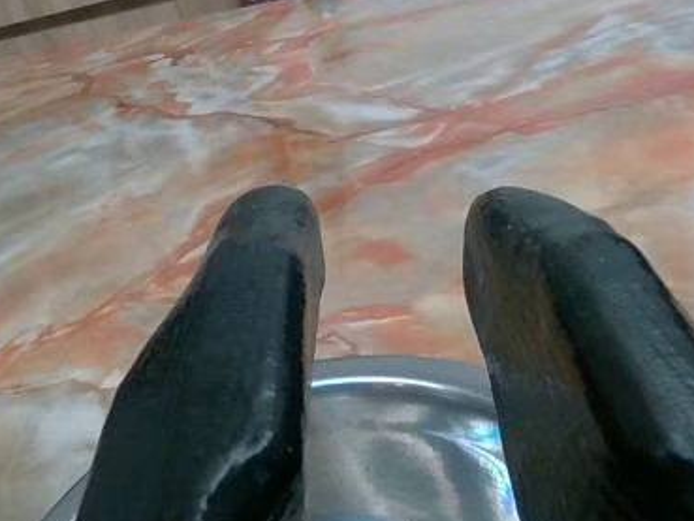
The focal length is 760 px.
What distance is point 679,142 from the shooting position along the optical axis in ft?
1.089

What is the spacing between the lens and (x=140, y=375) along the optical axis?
0.066m

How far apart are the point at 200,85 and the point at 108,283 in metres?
0.282

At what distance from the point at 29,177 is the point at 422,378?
1.284ft

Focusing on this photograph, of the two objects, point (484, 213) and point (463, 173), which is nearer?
point (484, 213)

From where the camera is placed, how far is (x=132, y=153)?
1.542ft

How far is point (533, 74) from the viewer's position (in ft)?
1.431

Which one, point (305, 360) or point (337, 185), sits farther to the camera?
point (337, 185)

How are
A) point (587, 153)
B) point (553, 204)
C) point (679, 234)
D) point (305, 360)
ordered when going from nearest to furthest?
point (305, 360)
point (553, 204)
point (679, 234)
point (587, 153)

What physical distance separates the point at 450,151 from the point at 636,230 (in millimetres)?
114

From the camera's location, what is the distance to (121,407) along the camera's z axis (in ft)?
0.212

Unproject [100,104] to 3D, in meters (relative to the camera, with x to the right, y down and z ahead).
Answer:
(-0.197, -0.125, 0.589)

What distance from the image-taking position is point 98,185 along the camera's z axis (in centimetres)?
43.5

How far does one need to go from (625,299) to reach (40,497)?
19.7 centimetres

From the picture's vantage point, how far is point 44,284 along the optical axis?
34.0 centimetres

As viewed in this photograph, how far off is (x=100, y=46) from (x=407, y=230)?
58.0 centimetres

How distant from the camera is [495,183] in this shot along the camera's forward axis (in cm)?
33.2

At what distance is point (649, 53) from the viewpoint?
0.427 m

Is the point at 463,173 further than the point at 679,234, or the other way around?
the point at 463,173

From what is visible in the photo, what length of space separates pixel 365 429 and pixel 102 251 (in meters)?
0.232

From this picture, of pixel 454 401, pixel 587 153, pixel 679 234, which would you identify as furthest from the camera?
pixel 587 153

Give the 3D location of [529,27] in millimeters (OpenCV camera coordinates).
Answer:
(119, -155, 511)

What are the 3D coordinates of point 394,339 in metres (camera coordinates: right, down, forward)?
(0.015, 0.025, 0.250)
